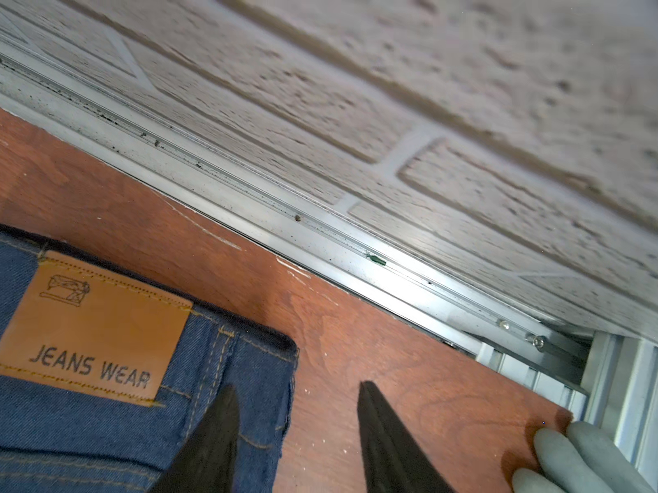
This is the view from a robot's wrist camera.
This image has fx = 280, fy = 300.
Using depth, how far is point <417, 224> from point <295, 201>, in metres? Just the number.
0.103
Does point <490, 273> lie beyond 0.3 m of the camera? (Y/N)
N
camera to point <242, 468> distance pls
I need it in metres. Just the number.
0.140
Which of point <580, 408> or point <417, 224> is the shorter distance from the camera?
point <417, 224>
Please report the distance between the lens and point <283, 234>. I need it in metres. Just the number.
0.225
